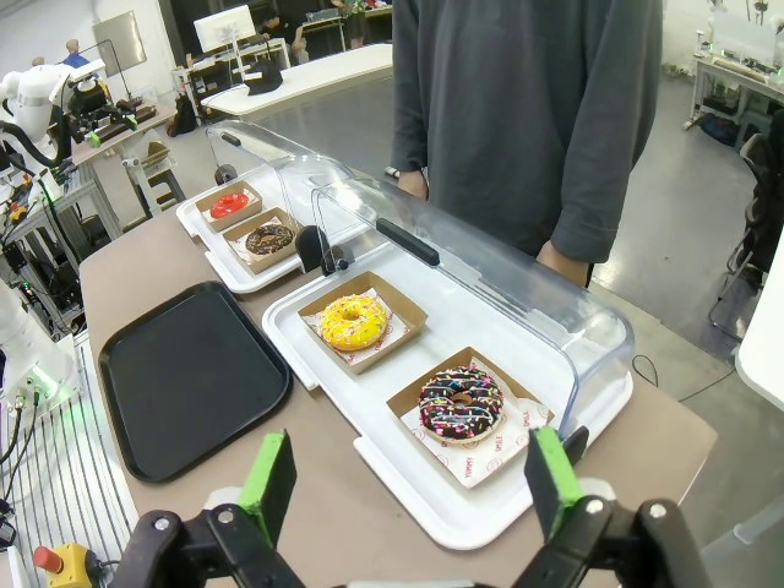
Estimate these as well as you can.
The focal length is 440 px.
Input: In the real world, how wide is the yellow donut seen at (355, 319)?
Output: 8.5 centimeters.
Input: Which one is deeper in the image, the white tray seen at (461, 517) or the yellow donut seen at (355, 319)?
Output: The yellow donut.
